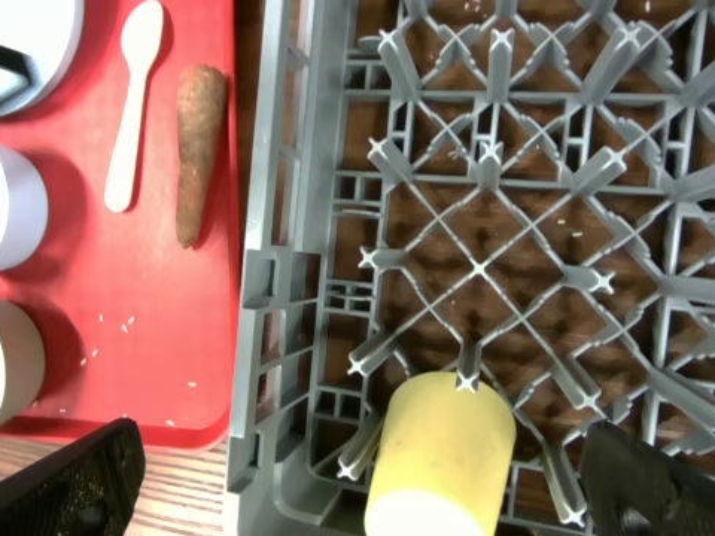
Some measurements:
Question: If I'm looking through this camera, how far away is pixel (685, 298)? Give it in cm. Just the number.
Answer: 23.9

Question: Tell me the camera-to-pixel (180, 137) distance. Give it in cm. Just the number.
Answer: 32.8

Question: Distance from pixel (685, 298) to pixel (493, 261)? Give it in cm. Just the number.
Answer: 10.3

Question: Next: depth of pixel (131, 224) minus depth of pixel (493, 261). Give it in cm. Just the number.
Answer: 6.6

